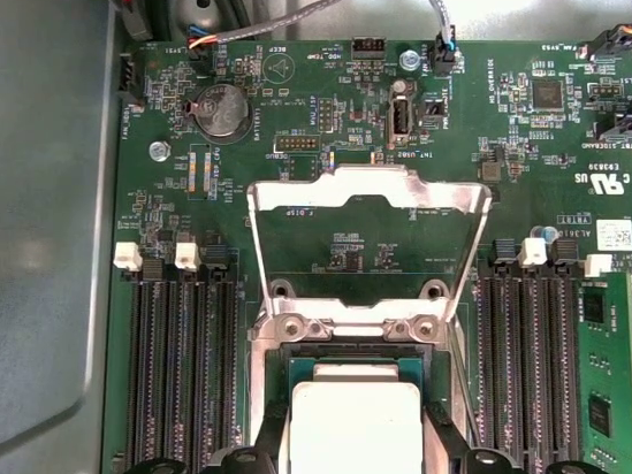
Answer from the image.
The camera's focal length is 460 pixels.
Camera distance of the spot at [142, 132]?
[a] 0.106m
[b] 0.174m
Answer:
b
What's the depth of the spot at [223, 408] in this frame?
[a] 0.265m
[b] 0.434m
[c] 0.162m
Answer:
c
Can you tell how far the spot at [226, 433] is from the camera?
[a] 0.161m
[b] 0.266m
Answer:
a
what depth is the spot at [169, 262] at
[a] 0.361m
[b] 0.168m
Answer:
b
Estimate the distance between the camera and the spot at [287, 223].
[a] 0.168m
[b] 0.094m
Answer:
a
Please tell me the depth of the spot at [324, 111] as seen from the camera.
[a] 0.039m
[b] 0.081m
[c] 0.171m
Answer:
c
